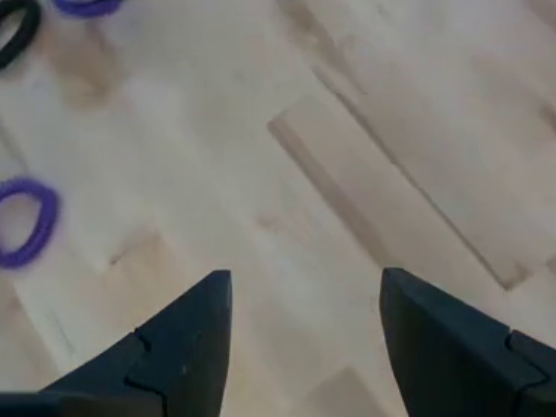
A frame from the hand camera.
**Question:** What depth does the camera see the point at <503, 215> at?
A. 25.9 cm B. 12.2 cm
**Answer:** A.

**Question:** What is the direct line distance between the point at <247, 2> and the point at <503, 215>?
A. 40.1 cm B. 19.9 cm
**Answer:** B.

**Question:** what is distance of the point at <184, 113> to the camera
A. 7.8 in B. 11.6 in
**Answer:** B.

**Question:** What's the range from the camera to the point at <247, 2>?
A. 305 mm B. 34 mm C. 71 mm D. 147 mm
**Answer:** A.

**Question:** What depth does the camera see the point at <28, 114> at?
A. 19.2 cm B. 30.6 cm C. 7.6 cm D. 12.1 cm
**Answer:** B.

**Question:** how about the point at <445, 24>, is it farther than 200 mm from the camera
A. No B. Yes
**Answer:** B.

